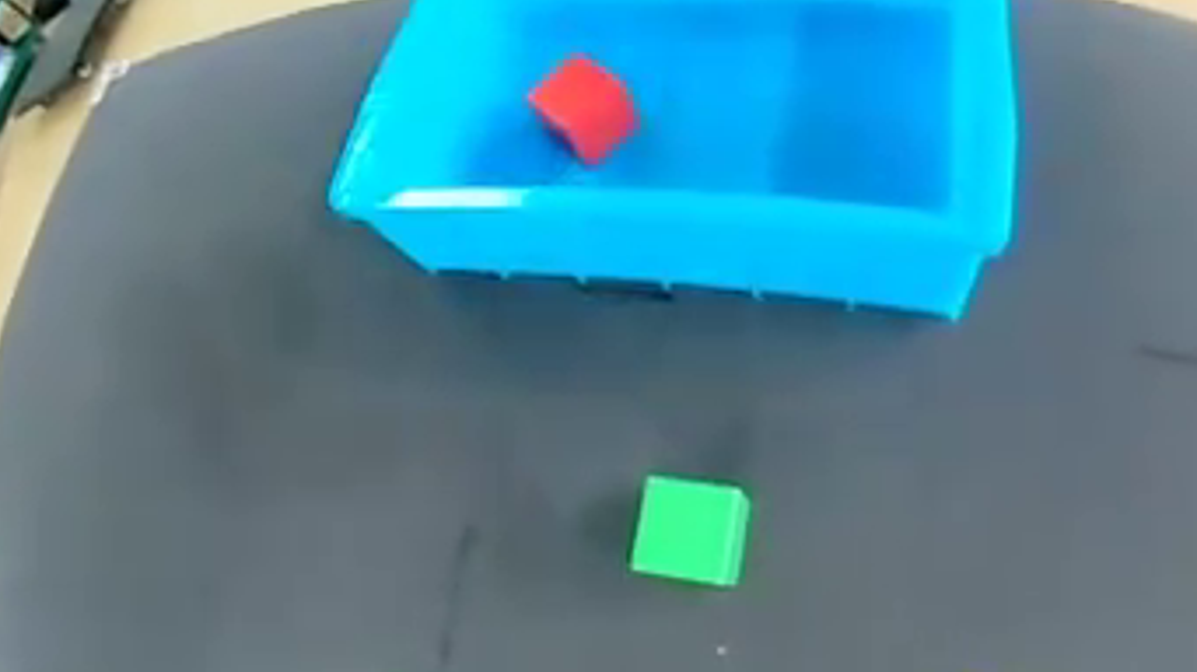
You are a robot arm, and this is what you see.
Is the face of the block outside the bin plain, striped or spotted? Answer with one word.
Plain
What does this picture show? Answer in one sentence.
A blue plastic bin with a red block inside it sits on a dark gray surface, with a green block lying in front of the bin.
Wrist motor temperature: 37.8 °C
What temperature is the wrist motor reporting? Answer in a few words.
37.8 °C
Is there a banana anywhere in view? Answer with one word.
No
Width of the box at (x=691, y=530) please.
approx. 0.036 metres
